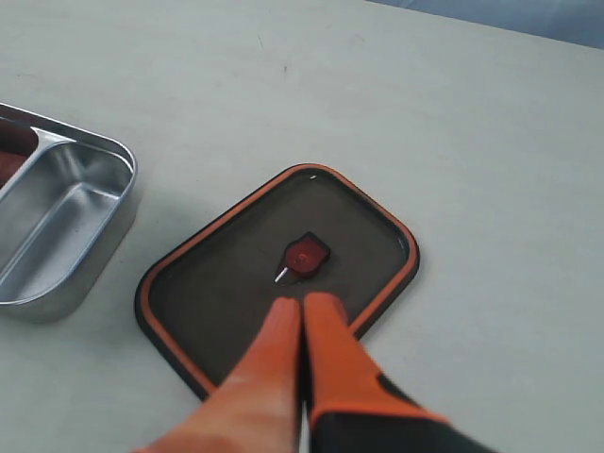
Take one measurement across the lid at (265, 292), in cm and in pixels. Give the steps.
Physical size ≈ 22.0 cm
Endpoints: (170, 362), (382, 208)
Size in the image = √((382 − 170)² + (362 − 208)²) = 262 px
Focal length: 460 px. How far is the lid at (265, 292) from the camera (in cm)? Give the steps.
Depth = focal length × physical size ÷ size in the image = 460 × 22.0 ÷ 262 = 38.6 cm
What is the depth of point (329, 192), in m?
0.440
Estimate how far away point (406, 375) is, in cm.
35.2
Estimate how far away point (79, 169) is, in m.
0.403
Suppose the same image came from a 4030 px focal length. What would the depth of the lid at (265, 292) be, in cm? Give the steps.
Depth = focal length × physical size ÷ size in the image = 4030 × 22.0 ÷ 262 = 338.4 cm
